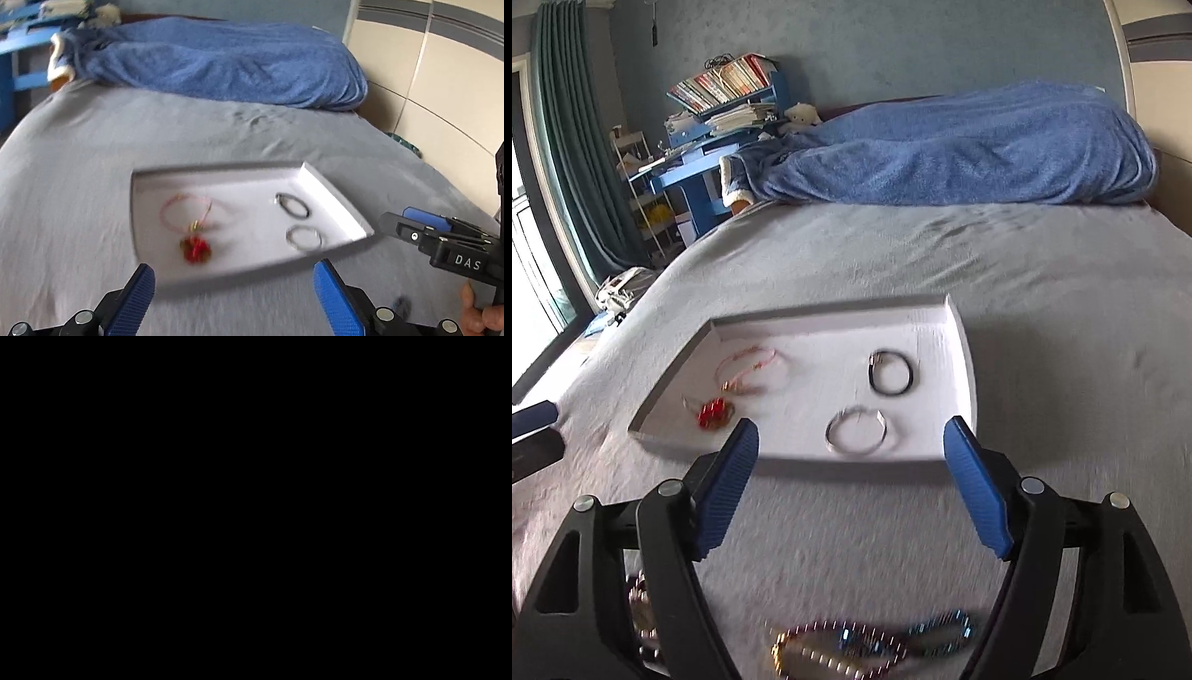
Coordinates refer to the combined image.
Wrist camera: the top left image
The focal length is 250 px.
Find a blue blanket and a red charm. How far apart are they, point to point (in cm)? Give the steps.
Blue blanket: at (227, 59), depth: about 88.0 cm
Red charm: at (195, 248), depth: about 26.2 cm
Difference across the image: about 61.3 cm
Depth difference = 88.0 - 26.2 = 61.8 cm
Total distance = sqrt(difference across the image^2 + depth difference^2) = sqrt(61.3^2 + 61.8^2) = 87.0 cm
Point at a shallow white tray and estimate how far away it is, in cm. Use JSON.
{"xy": [328, 193], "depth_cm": 38.0}
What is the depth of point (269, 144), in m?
0.568
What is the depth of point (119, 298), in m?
0.081
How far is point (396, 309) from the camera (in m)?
0.238
